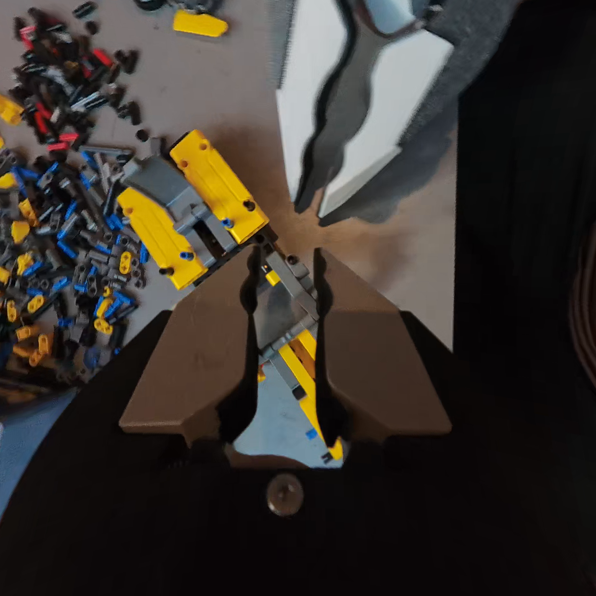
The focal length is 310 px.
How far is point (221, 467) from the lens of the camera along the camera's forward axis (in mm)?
57

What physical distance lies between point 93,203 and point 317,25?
191 millimetres

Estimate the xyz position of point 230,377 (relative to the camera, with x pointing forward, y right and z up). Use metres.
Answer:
(0.074, -0.016, -0.019)

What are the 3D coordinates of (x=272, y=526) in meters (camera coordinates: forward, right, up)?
(0.049, -0.004, -0.034)

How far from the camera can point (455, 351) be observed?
343mm

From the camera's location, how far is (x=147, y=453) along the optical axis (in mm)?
60

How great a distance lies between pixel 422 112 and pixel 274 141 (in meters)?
0.108

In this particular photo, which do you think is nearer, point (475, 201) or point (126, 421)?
point (126, 421)

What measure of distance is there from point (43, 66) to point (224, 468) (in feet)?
1.017

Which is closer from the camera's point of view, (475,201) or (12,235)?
(12,235)

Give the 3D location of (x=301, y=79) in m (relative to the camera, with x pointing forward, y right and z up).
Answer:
(0.141, 0.002, 0.104)

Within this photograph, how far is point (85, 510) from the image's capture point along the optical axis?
52 millimetres

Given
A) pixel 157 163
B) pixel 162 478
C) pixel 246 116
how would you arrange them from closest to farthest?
pixel 162 478 → pixel 157 163 → pixel 246 116

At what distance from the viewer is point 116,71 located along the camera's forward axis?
216 mm

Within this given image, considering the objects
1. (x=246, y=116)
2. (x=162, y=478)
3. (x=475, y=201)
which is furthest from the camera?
(x=475, y=201)

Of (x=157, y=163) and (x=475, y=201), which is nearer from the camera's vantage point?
(x=157, y=163)

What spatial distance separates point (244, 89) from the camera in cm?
20.8

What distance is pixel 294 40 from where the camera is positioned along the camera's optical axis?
0.132 m

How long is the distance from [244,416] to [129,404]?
0.084ft

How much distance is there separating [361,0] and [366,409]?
173 millimetres

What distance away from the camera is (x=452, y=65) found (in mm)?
117

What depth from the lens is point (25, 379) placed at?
0.226 metres
